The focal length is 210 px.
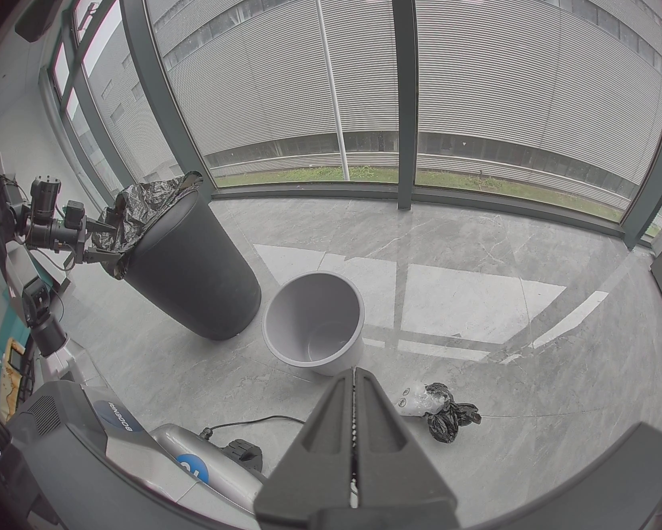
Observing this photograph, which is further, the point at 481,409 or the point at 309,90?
the point at 309,90

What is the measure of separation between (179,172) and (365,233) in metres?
1.71

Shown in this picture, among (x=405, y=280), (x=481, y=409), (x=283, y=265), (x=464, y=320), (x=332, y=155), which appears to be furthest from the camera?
(x=332, y=155)

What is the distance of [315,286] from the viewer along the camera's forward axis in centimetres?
53.4

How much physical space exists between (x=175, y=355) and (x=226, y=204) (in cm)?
109.8

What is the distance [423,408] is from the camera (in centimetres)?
39.3

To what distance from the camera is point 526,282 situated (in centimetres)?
58.2

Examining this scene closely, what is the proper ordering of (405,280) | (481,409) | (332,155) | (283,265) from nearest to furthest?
(481,409) → (405,280) → (283,265) → (332,155)

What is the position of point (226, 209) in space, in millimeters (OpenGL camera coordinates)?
(-749, 386, -1379)

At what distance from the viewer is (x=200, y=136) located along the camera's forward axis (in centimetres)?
118.8

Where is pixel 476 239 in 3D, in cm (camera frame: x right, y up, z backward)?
(62.7, 10.8, -76.4)

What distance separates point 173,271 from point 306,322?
38.8 cm

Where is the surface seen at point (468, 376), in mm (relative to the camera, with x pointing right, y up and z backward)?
(383, -318, -468)

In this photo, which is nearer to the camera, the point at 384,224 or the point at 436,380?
the point at 436,380

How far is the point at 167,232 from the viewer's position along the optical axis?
40.6cm

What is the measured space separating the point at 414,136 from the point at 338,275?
2.171 ft

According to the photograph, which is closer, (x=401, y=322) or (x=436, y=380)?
(x=436, y=380)

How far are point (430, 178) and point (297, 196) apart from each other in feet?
2.59

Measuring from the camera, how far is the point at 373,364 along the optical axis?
0.56 metres

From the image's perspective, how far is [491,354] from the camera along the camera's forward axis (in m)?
0.48

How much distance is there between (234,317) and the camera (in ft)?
2.18

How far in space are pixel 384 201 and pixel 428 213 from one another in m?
0.25

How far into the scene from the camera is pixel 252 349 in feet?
2.21
